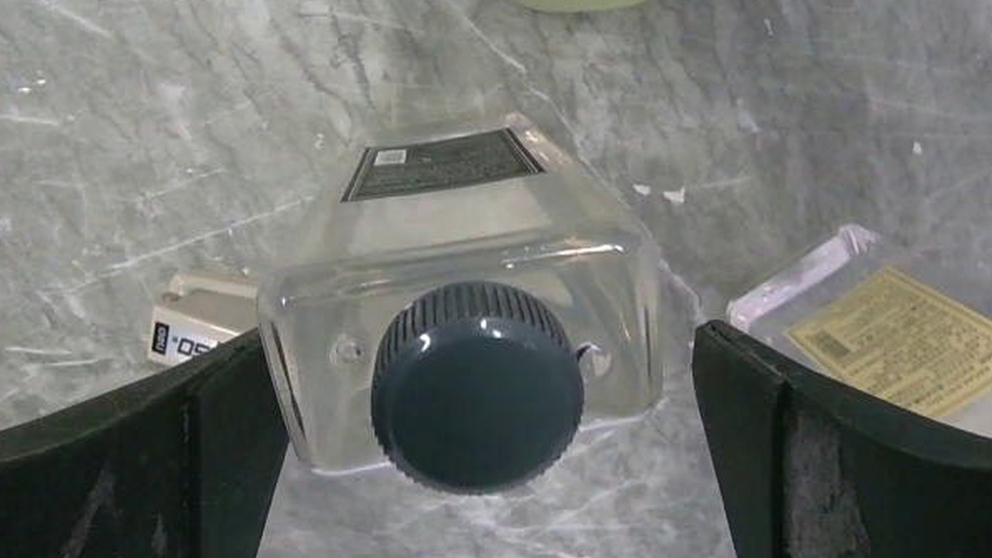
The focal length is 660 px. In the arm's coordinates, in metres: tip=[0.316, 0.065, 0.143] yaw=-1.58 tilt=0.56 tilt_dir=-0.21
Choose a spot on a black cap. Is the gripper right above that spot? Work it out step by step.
Black cap: at (480, 390)
Going straight down, the gripper lands at: (509, 325)
Gap right in the image ≈ -0.009 m
Gap up in the image ≈ 0.010 m, ignoring height (the point only appears below the landing spot because of the viewpoint)
Image right, in the arm's axes = (cos(yaw), sin(yaw)) = (cos(-1.58), sin(-1.58)) = (-0.009, -1.000)
Image up, in the arm's axes = (-sin(yaw), cos(yaw)) = (1.000, -0.009)
Move = gap right * image right + gap up * image up = -0.009 * (-0.009, -1.000) + 0.010 * (1.000, -0.009) = (0.010, 0.009) m
Target = tip + move = (0.316, 0.065) + (0.010, 0.009) = (0.326, 0.074) m
Length of the move = sqrt(0.010^2 + 0.009^2) = 0.013 m
Lined up (within 0.02 m)? 0.013 < 0.02, so yes
